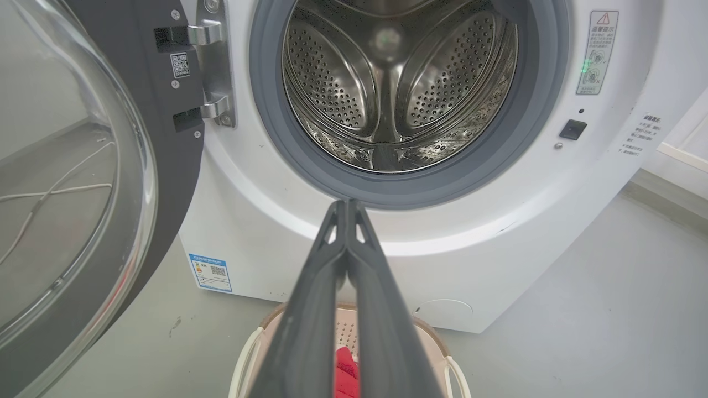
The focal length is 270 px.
Input: depth from camera for pixel (255,80)
Give it in centimetres.
Output: 31.5 centimetres.
Input: What's the camera's distance to pixel (188,117)? Give it in centimetres.
Output: 28.6 centimetres.
Input: depth from camera for pixel (199,93)
Give it in centimetres.
Output: 28.0 centimetres.
Input: Which is at less depth: pixel (317,205) or pixel (124,180)?
Output: Pixel (124,180).
Input: What's the distance to pixel (550,329) from the camera position? Give it in centimetres.
Output: 64.4 centimetres.
Input: Quick one: depth of pixel (573,63)? Give it in centimetres.
Output: 27.4 centimetres.
